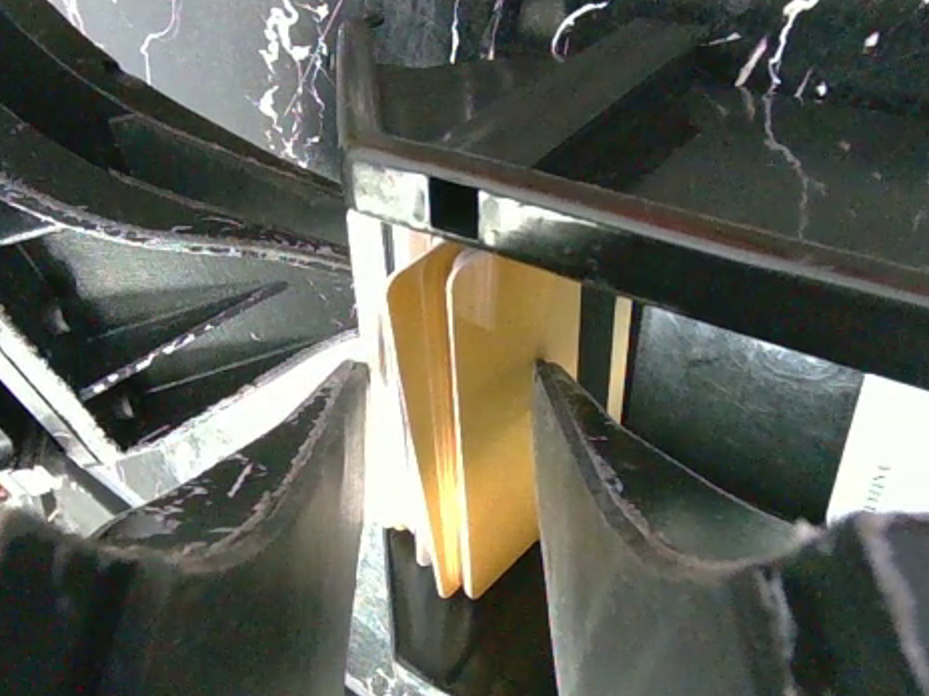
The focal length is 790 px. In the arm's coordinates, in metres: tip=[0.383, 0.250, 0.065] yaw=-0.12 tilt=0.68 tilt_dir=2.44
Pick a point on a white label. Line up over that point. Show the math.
White label: pixel (925, 451)
Spot straight below the gripper: (451, 380)
Gap right in the image ≈ 0.080 m
Gap up in the image ≈ -0.017 m
Image right, in the arm's axes = (cos(yaw), sin(yaw)) = (cos(-0.12), sin(-0.12)) = (0.993, -0.120)
Image up, in the arm's axes = (-sin(yaw), cos(yaw)) = (0.120, 0.993)
Move = gap right * image right + gap up * image up = 0.080 * (0.993, -0.120) + (-0.017) * (0.120, 0.993) = (0.077, -0.026) m
New position = tip + move = (0.383, 0.250) + (0.077, -0.026) = (0.460, 0.224) m
Distance to move = sqrt(0.077^2 + (-0.026)^2) = 0.081 m
Lined up before moving (within 0.02 m)? 0.081 >= 0.02, so no
